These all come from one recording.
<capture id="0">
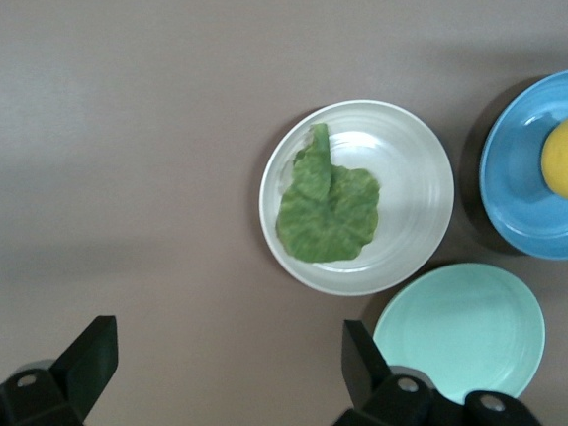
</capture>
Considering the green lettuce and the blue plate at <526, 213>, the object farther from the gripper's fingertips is the blue plate.
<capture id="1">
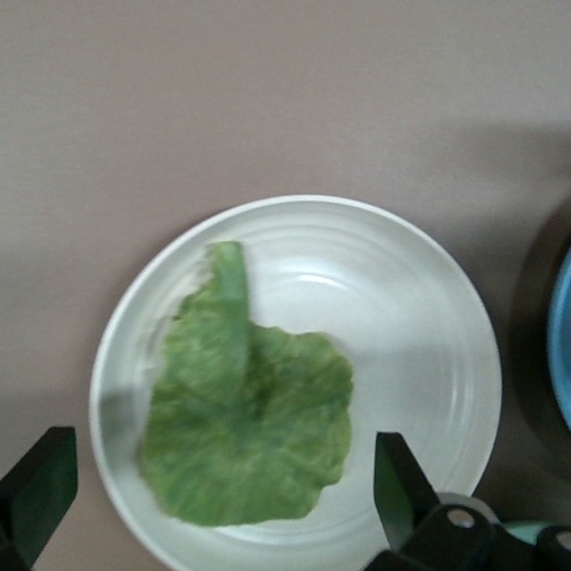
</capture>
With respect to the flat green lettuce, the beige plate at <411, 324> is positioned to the right in the frame.
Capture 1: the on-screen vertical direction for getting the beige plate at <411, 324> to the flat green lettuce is down
